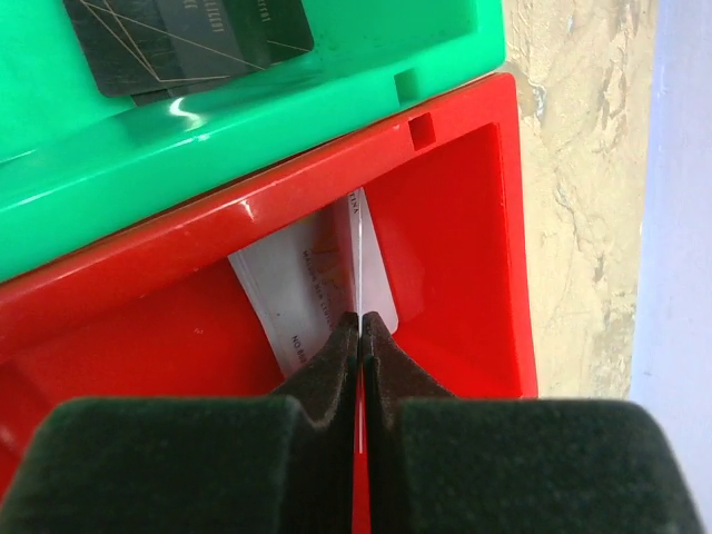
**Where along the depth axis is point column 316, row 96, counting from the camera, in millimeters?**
82

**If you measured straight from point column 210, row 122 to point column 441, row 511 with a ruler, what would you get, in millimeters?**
68

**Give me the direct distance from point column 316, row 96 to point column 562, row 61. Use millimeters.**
225

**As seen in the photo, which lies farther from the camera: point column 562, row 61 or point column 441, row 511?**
point column 562, row 61

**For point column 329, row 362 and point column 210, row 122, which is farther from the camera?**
point column 329, row 362

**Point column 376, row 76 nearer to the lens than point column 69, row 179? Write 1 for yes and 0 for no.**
0

